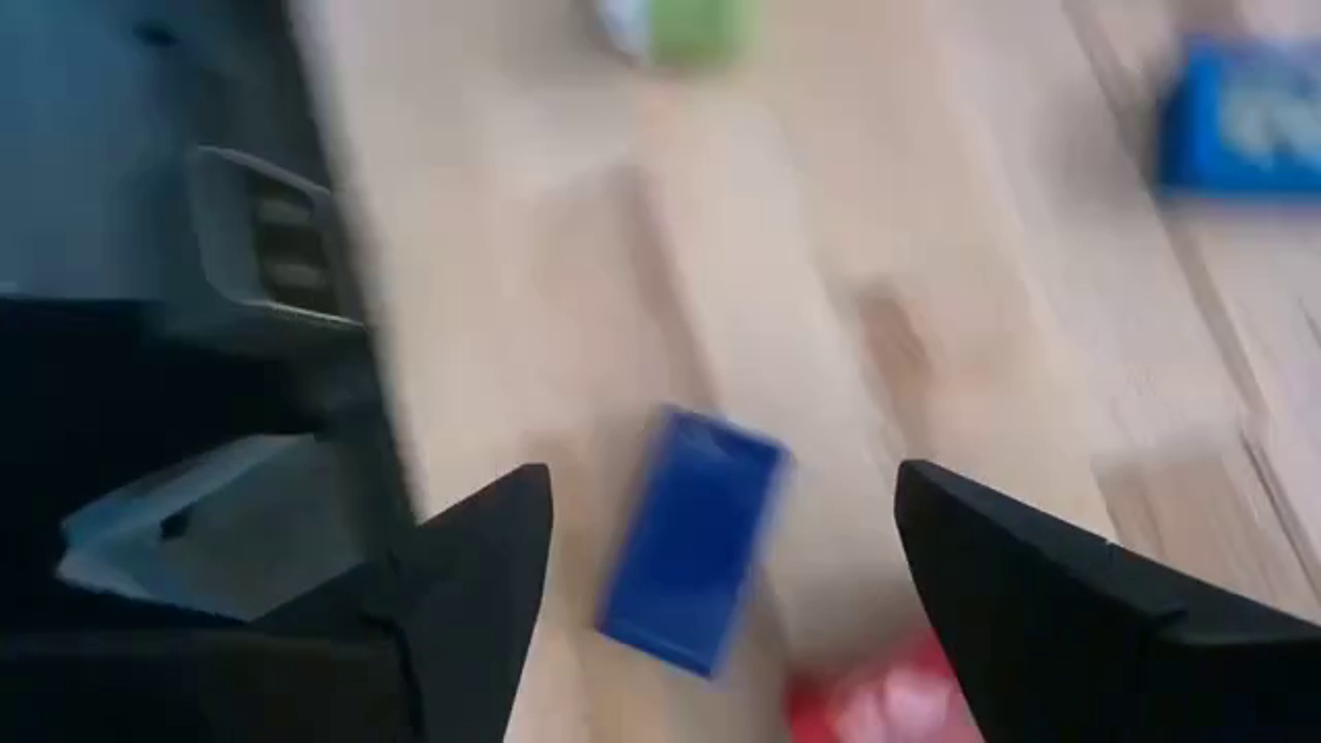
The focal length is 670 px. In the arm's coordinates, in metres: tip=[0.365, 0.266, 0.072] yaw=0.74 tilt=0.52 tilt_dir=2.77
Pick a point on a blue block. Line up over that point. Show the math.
Blue block: at (694, 539)
Going straight down, the gripper lands at: (779, 468)
Offset right in the picture: about -0.022 m
Offset up in the picture: about -0.018 m
Picture right, in the arm's axes = (cos(yaw), sin(yaw)) = (cos(0.74), sin(0.74)) = (0.738, 0.674)
Picture up, in the arm's axes = (-sin(yaw), cos(yaw)) = (-0.674, 0.738)
Move = offset right * picture right + offset up * picture up = -0.022 * (0.738, 0.674) + (-0.018) * (-0.674, 0.738) = (-0.004, -0.028) m
Goal = tip + move = (0.365, 0.266) + (-0.004, -0.028) = (0.361, 0.238) m
Length of the move = sqrt((-0.004)^2 + (-0.028)^2) = 0.028 m
Lined up to begin with (within 0.02 m)? 0.028 >= 0.02, so no
